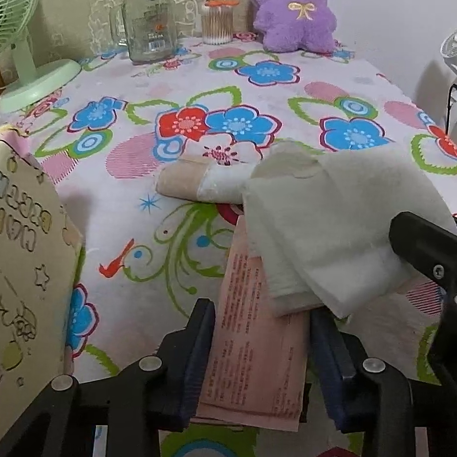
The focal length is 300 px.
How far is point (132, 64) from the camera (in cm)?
39.9
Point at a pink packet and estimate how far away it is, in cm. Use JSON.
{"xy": [254, 379], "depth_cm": 10.2}
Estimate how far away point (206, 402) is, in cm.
9.9
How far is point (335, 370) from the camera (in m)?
0.076
